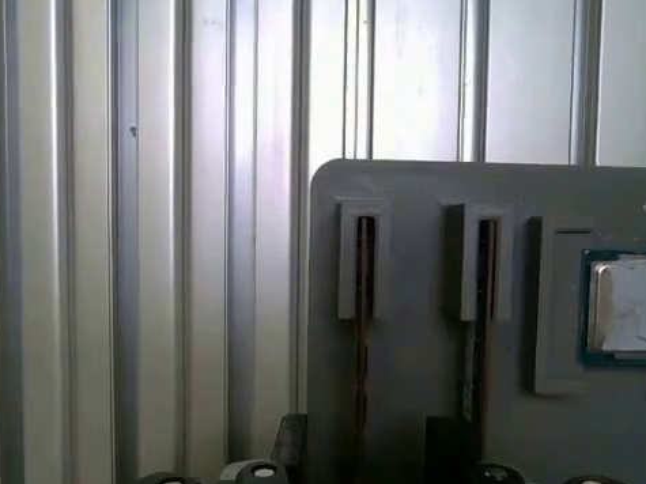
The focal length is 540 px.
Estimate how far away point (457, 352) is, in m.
0.179
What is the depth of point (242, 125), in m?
0.182
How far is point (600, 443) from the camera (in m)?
0.183
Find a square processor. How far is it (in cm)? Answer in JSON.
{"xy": [635, 294], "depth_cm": 16.9}
